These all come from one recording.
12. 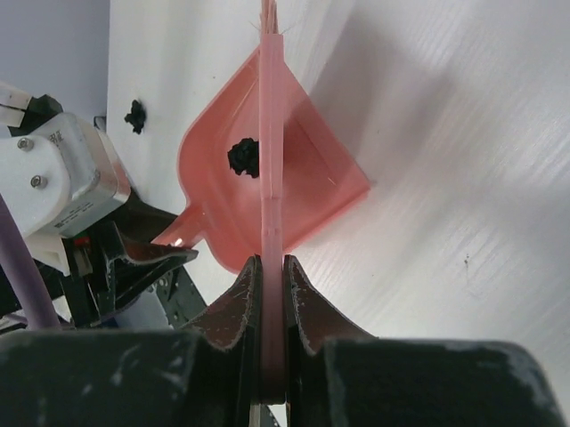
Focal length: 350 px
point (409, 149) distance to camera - 194 mm
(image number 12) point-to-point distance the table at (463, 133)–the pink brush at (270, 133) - 100 mm
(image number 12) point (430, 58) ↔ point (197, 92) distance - 255 mm
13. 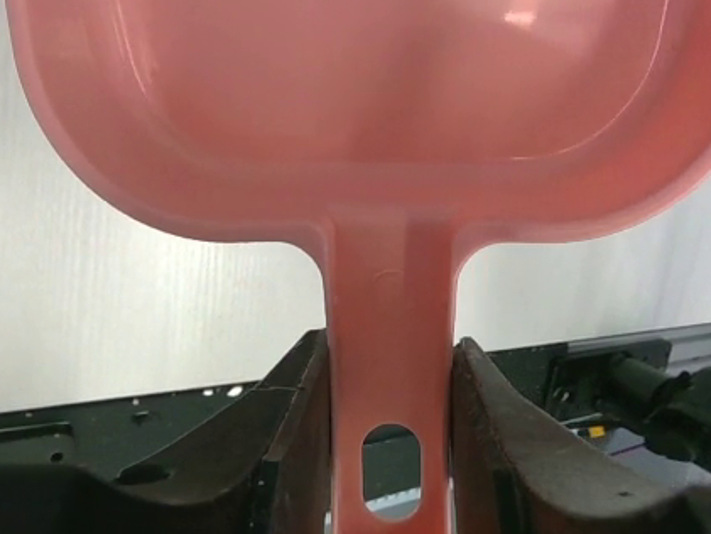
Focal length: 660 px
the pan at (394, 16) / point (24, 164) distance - 250 mm
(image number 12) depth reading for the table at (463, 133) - 171 mm
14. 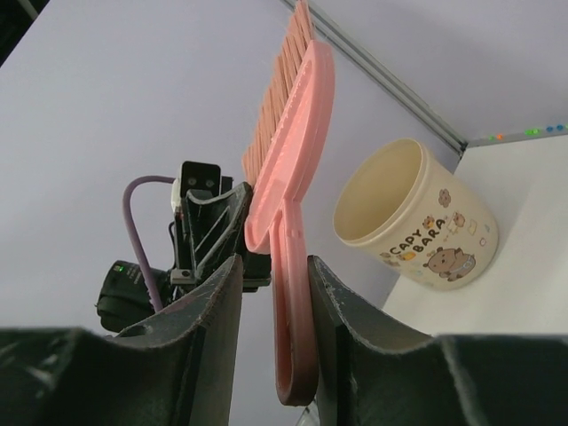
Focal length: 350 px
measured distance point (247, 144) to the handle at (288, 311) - 686 mm
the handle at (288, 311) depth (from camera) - 126 mm
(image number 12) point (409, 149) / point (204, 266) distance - 298 mm
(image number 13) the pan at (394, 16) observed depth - 136 mm
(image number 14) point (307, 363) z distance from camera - 111 mm
